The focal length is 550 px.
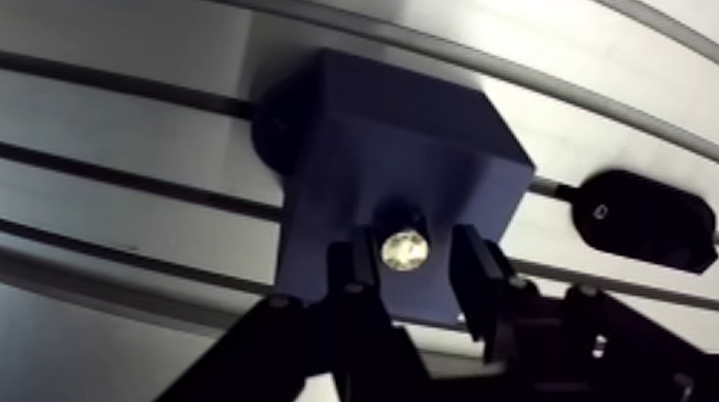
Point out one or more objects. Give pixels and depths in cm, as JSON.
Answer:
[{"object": "bolt", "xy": [403, 249], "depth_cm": 18.2}, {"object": "blue block", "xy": [406, 148], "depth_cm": 17.2}]

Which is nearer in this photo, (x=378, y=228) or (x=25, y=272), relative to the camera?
(x=378, y=228)

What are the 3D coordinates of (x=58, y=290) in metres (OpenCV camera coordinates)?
(-0.170, 0.052, 0.276)

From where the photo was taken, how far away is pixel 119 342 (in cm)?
29.4

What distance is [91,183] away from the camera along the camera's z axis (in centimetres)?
25.1

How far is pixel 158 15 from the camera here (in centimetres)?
21.0

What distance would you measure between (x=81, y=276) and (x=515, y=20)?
10.35 inches

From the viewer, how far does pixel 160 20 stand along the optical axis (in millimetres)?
212

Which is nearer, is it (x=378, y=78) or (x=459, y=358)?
(x=378, y=78)

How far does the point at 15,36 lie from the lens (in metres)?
0.206

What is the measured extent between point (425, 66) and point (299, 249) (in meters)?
0.099

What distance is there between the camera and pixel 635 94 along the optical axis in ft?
0.796

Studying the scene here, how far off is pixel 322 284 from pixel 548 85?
142mm

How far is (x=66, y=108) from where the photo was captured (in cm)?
22.8

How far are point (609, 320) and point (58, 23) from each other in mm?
236

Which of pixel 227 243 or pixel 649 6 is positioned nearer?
pixel 649 6

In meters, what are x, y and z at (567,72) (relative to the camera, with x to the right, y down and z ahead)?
(0.096, -0.058, 0.235)

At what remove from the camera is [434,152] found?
17.3 cm
